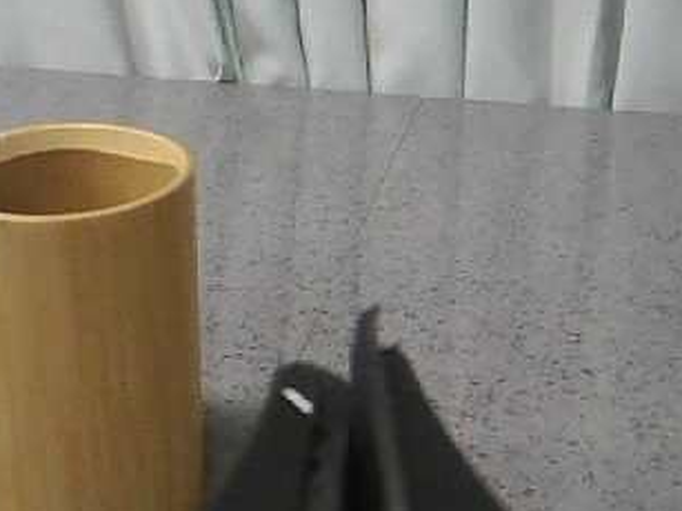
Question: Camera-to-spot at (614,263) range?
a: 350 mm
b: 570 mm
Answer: b

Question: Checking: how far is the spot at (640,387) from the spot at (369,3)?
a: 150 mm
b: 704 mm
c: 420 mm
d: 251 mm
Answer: c

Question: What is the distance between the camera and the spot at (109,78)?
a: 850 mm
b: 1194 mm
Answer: a

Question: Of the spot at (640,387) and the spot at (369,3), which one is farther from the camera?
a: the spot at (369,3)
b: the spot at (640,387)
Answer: a

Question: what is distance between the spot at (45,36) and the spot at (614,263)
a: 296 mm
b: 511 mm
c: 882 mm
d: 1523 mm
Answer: b

